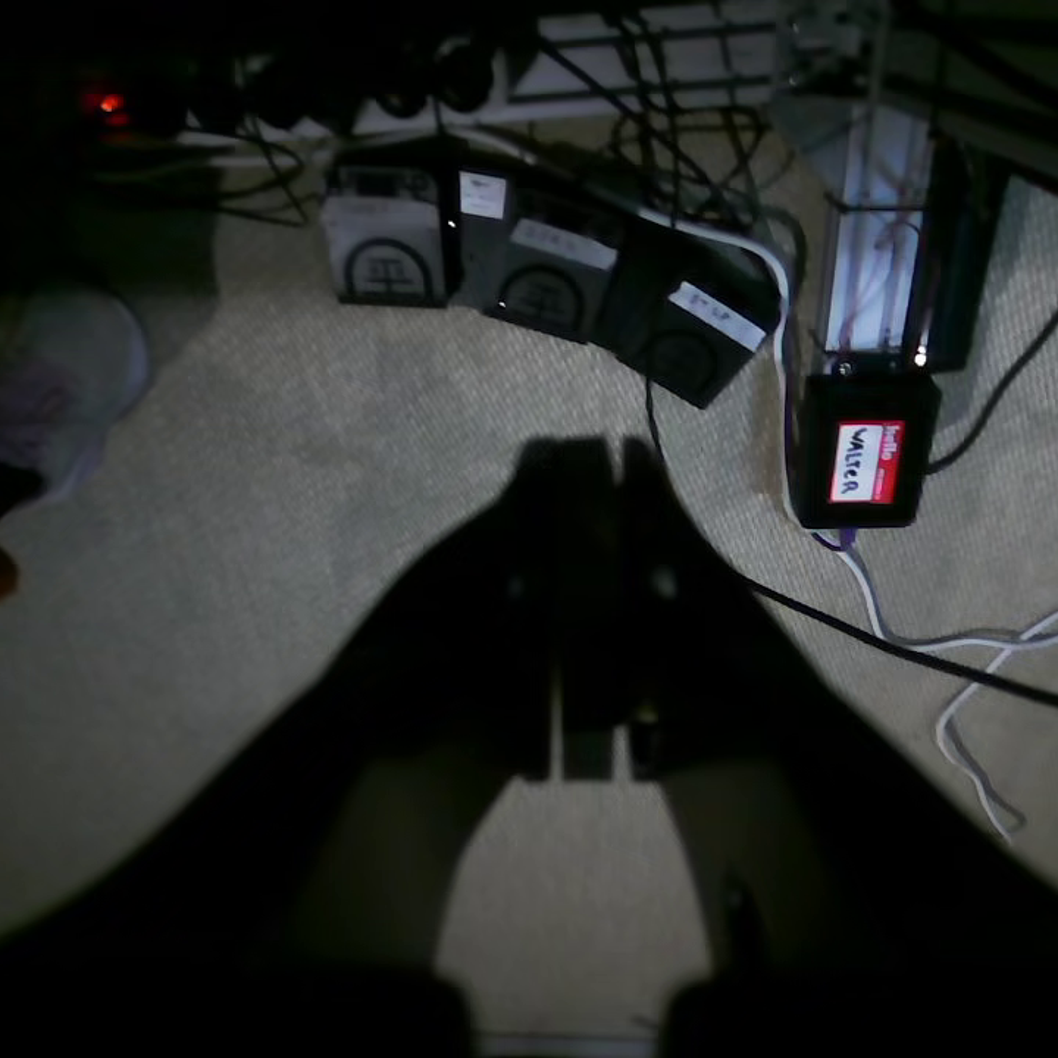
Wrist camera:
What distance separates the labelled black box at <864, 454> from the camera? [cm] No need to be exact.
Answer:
About 68 centimeters.
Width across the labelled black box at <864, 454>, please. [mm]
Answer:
110 millimeters wide.
